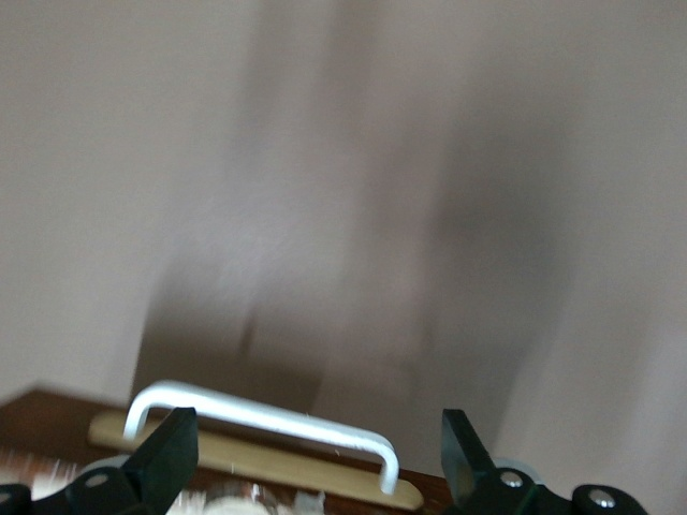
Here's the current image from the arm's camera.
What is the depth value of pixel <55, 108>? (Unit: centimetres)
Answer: 37.0 centimetres
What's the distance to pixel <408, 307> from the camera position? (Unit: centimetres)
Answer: 40.0 centimetres
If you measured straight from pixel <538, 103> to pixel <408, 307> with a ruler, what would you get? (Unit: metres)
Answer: 0.224 metres
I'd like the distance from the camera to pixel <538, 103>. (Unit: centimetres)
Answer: 38.2 centimetres
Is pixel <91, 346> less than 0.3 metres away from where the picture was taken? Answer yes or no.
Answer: no
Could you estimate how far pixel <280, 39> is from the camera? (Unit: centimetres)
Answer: 36.9 centimetres
